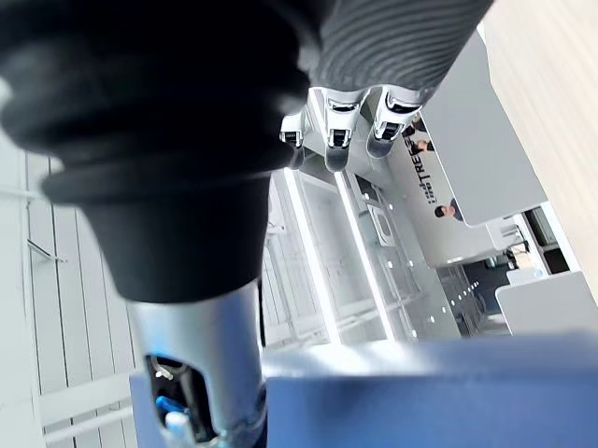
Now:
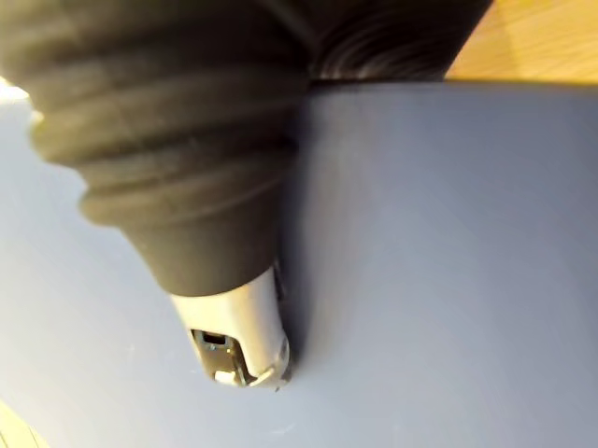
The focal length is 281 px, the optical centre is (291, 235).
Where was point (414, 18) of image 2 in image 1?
out of view
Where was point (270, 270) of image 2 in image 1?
on the gripper
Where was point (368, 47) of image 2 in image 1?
out of view
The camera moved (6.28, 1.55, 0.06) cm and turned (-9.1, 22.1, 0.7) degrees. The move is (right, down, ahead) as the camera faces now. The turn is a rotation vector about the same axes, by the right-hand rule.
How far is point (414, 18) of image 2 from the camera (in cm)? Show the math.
Same point in image 1: out of view, so can't triangulate
Depth: about 12.6 cm
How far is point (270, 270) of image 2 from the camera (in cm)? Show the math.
Same point in image 1: it moves with the camera, so can't triangulate
Depth: about 8.4 cm
